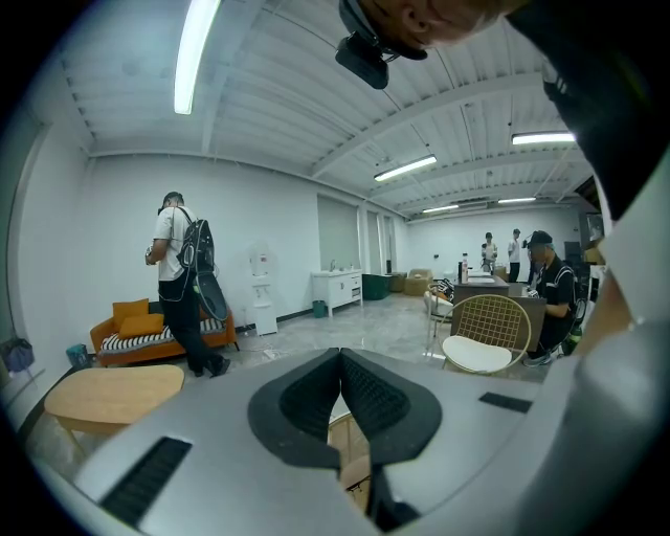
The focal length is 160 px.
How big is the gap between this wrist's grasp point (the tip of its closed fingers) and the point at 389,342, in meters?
1.983

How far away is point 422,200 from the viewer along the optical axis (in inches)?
175.24

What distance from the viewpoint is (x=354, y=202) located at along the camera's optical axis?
4.003 meters

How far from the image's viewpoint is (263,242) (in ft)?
7.247

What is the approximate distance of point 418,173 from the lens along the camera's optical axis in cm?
306.1

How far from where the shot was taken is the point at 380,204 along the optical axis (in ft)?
14.739

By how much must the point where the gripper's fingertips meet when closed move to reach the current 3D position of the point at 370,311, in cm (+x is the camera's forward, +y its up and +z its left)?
(291.1, -76.9, -60.0)

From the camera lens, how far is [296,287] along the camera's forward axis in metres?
2.850

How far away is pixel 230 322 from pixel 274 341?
617mm

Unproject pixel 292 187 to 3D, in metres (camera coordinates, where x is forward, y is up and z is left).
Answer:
(2.766, 1.556, 0.882)

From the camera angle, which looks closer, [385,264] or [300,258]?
[300,258]

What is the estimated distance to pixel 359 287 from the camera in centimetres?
338.9

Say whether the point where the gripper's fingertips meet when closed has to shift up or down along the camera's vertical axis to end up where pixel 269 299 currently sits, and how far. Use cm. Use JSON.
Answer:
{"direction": "down", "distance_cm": 38.3}

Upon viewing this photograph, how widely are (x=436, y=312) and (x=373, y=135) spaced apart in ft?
7.862

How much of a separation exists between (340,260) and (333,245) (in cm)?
40.1

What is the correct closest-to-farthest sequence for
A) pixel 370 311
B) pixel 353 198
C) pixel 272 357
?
pixel 272 357 < pixel 370 311 < pixel 353 198

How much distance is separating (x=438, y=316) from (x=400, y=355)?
1.868 ft

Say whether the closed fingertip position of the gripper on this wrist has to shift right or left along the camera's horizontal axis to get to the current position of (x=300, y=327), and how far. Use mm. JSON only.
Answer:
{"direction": "left", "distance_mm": 609}

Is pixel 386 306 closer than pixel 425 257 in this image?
Yes

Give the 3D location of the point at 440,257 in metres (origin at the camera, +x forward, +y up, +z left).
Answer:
(5.165, 0.453, -3.649)

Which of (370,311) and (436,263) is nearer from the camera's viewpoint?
(370,311)

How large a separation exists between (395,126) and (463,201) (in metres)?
4.302

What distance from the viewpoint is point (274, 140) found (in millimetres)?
1915

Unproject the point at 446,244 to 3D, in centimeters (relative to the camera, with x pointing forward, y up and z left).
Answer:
(498.9, 89.3, -381.6)

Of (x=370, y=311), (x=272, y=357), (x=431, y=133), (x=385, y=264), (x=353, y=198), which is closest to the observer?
(x=272, y=357)

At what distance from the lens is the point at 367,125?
1747 millimetres

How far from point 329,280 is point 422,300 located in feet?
7.426
